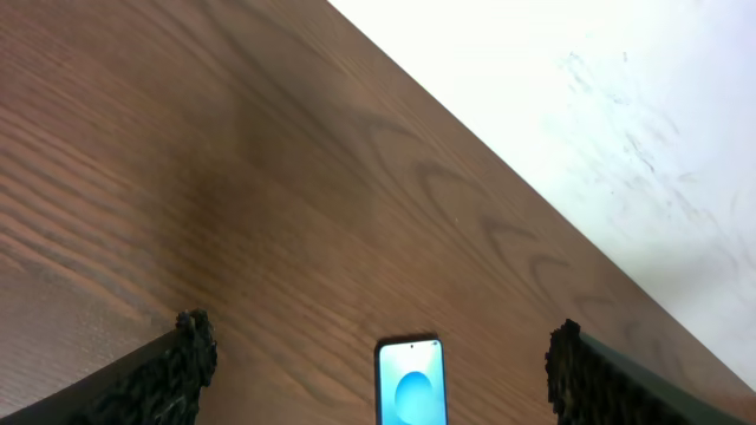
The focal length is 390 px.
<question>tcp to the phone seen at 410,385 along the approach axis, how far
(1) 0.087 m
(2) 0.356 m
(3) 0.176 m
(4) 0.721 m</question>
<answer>(3) 0.176 m</answer>
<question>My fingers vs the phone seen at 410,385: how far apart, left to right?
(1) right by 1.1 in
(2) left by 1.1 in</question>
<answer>(1) right by 1.1 in</answer>
